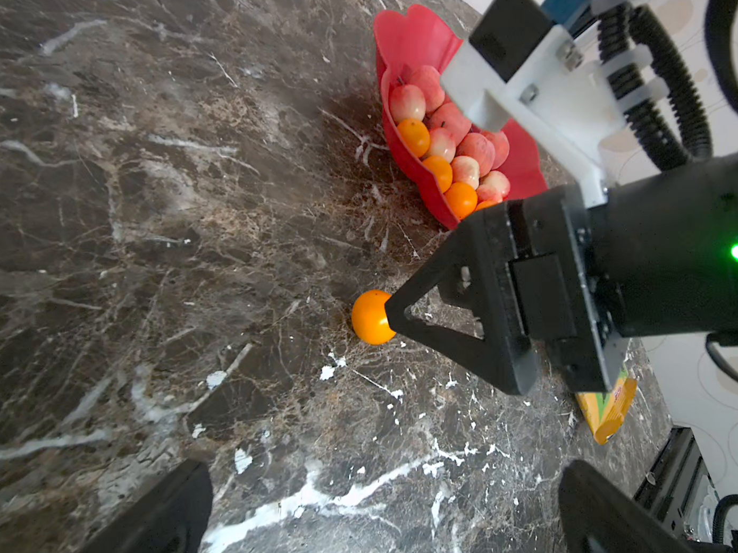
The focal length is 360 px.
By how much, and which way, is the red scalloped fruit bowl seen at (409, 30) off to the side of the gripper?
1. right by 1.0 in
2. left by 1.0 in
1
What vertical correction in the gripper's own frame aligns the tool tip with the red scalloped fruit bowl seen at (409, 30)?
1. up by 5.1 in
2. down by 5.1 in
1
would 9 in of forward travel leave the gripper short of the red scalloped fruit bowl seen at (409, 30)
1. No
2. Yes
2
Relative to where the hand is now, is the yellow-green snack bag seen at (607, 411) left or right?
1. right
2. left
1
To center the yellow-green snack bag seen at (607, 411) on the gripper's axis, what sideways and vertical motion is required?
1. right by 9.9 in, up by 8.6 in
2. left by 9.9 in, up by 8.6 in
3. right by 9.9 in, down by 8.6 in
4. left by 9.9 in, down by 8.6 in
3
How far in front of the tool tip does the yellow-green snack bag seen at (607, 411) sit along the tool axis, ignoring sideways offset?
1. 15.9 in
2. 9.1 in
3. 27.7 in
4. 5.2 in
2
